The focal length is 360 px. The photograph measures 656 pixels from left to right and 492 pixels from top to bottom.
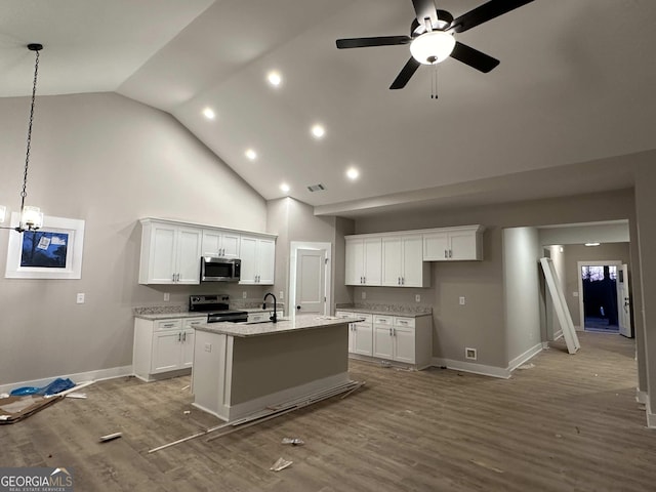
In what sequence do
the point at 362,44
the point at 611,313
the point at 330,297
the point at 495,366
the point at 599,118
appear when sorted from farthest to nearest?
the point at 611,313, the point at 330,297, the point at 495,366, the point at 599,118, the point at 362,44

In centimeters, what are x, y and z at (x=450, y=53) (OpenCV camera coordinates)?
(85, -133, 249)

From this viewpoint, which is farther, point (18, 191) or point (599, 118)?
point (18, 191)

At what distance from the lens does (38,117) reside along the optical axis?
4691mm

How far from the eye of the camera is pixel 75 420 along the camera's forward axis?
3605 millimetres

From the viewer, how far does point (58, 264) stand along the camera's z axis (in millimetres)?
4809

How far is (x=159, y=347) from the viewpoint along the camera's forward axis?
5.06 meters

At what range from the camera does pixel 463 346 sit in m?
6.00

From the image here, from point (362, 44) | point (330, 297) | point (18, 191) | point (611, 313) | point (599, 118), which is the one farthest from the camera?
point (611, 313)

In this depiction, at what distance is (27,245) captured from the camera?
179 inches

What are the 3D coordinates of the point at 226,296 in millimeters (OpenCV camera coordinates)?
(-1810, 901, 6395)

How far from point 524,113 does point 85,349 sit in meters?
6.24

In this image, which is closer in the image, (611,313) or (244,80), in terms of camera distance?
(244,80)

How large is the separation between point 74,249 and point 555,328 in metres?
10.5

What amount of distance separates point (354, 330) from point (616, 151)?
15.2 feet

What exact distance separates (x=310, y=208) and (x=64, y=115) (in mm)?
4105

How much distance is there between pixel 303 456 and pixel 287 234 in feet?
14.6

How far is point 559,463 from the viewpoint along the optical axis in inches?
115

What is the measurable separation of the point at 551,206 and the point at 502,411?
10.2 feet

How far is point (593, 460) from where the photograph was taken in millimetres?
2980

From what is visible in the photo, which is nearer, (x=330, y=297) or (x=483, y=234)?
(x=483, y=234)

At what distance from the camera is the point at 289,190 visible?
6809 millimetres

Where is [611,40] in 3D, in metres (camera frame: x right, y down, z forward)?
(2.36, -1.71, 3.00)
